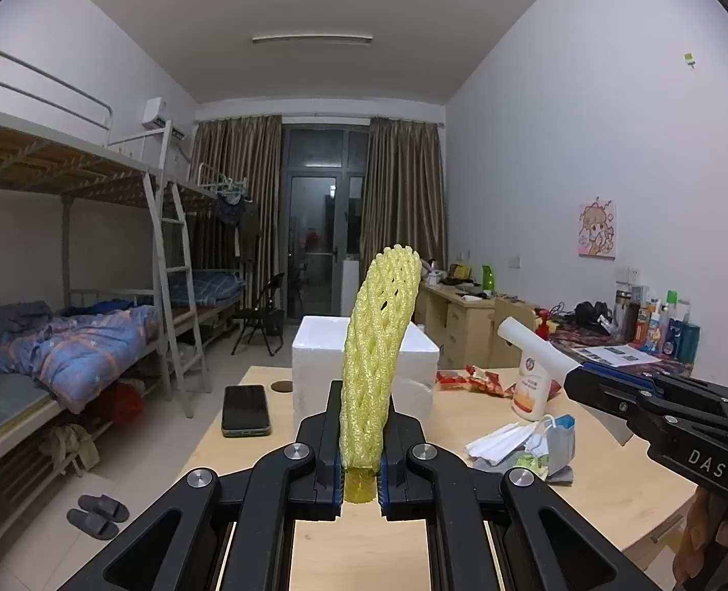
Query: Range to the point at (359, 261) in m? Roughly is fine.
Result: The point at (359, 261) sits about 3.9 m away.
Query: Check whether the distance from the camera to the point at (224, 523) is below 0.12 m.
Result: Yes
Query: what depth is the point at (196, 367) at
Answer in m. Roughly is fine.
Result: The point at (196, 367) sits about 2.2 m away.
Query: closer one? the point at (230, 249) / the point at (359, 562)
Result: The point at (359, 562) is closest.
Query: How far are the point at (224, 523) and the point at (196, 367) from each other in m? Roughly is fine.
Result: Around 2.6 m.
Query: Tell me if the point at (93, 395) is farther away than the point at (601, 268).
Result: No
